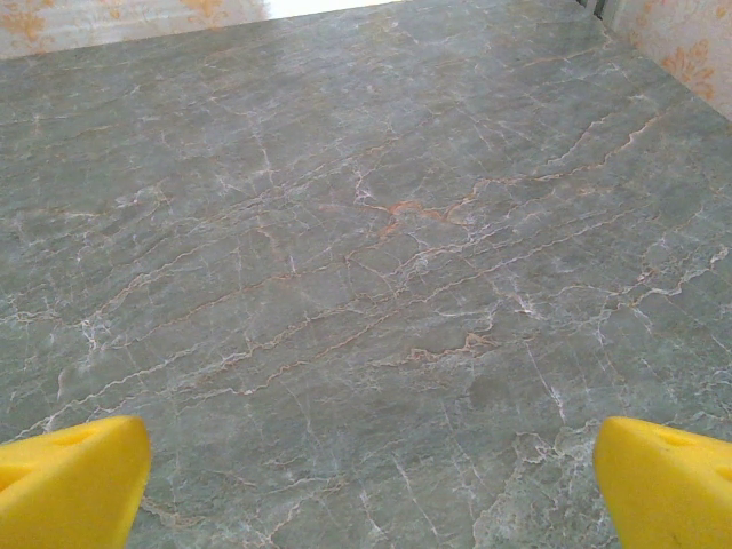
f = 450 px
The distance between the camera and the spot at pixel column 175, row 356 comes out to 184 mm.
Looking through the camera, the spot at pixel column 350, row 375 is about 174 mm away.
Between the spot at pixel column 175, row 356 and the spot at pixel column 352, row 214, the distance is 107 mm.
